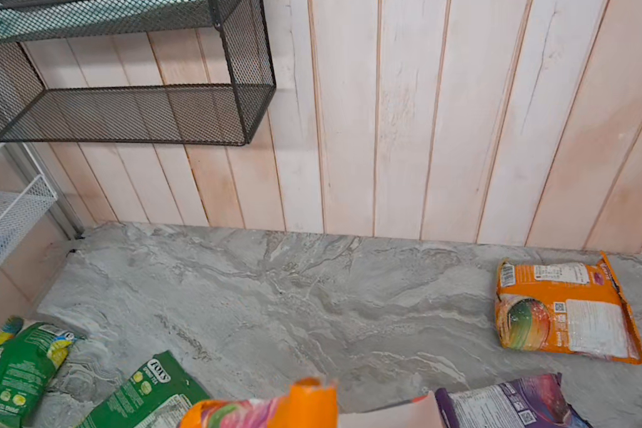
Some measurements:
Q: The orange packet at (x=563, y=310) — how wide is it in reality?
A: 102 millimetres.
